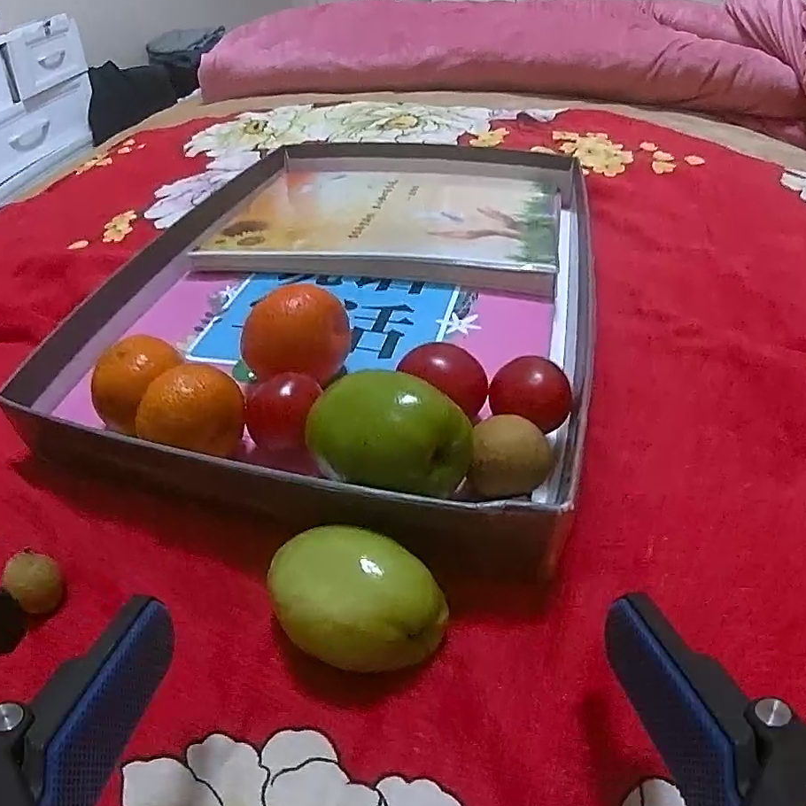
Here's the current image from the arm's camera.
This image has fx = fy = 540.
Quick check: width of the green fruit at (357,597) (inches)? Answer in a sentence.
To grasp the green fruit at (357,597), the gripper must open about 2.0 inches.
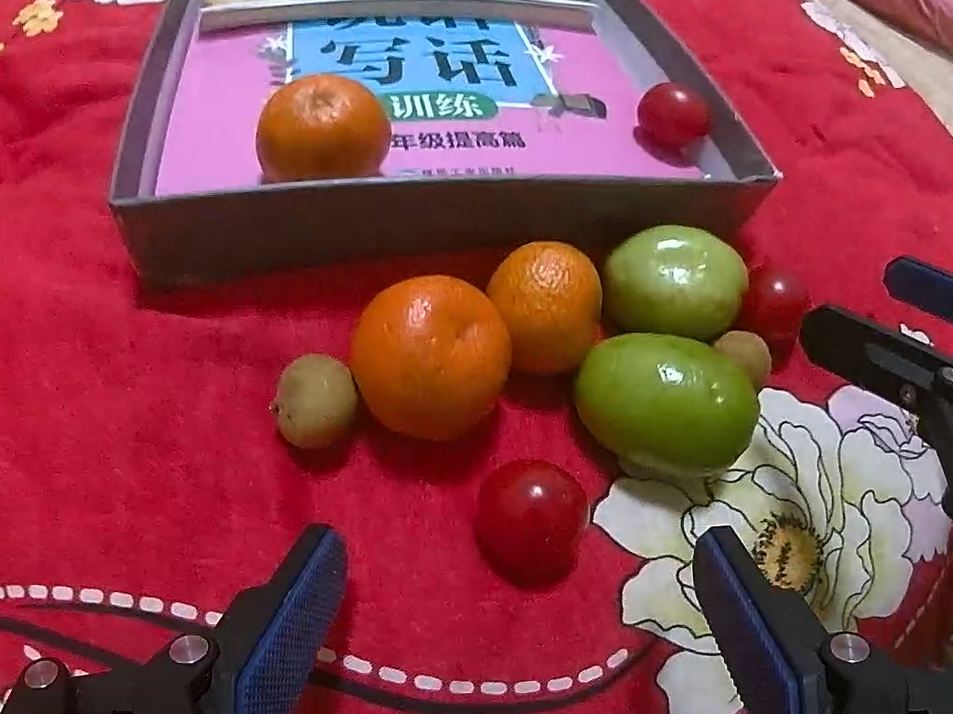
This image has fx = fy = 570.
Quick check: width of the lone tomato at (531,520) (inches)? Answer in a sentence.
To grasp the lone tomato at (531,520), the gripper must open about 1.1 inches.
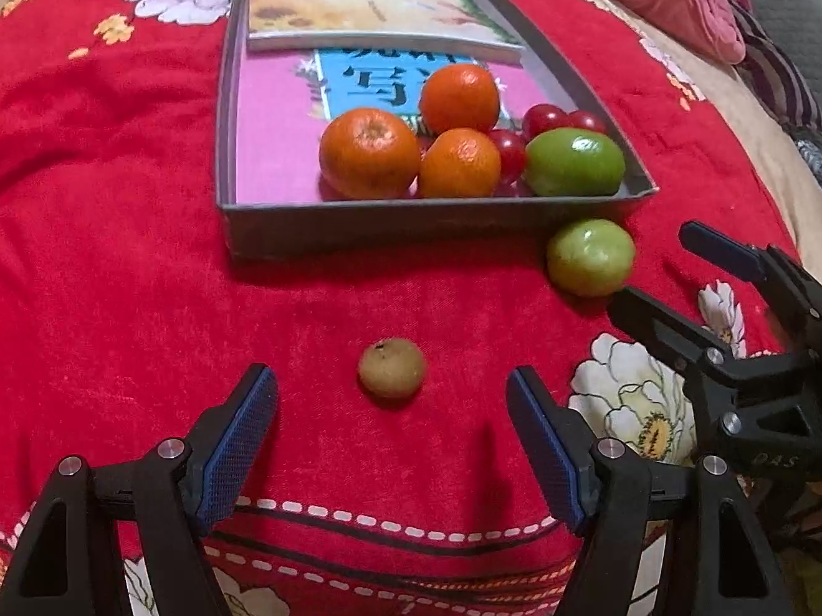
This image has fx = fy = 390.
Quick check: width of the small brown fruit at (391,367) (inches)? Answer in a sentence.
To grasp the small brown fruit at (391,367), the gripper must open about 1.0 inches.
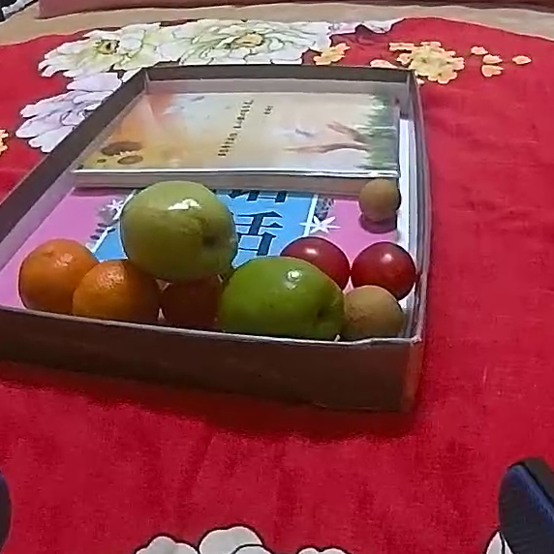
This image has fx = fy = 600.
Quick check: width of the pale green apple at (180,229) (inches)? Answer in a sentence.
To grasp the pale green apple at (180,229), the gripper must open about 1.8 inches.
